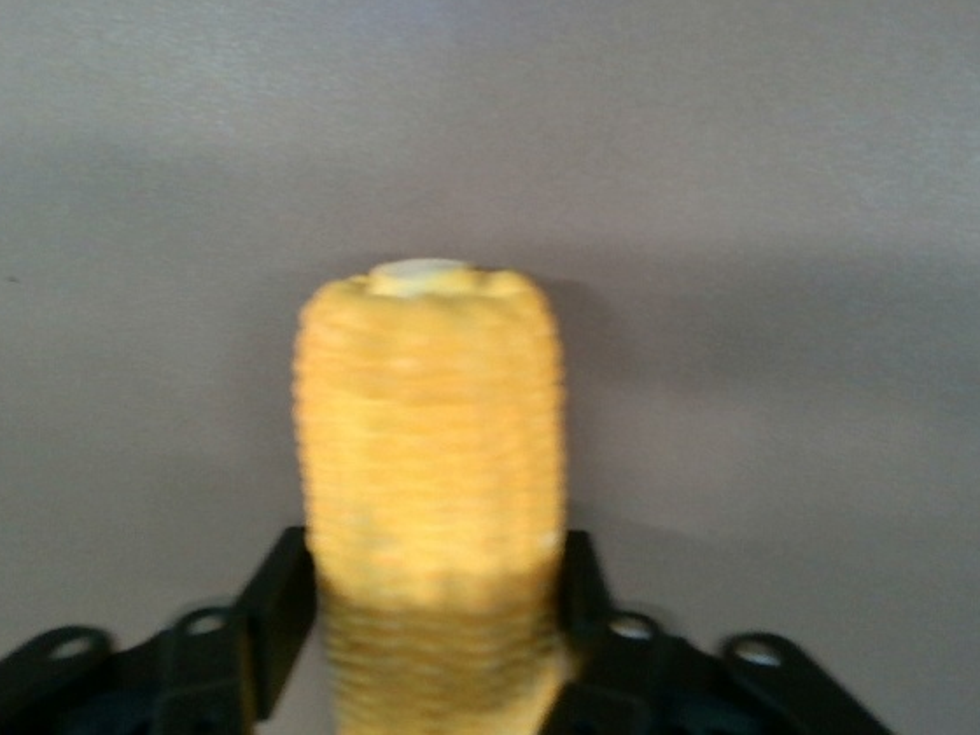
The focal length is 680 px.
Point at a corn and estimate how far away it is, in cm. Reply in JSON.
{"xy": [429, 392], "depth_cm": 11.5}
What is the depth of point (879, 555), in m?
0.156
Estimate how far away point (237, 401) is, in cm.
16.3
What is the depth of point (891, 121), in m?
0.137
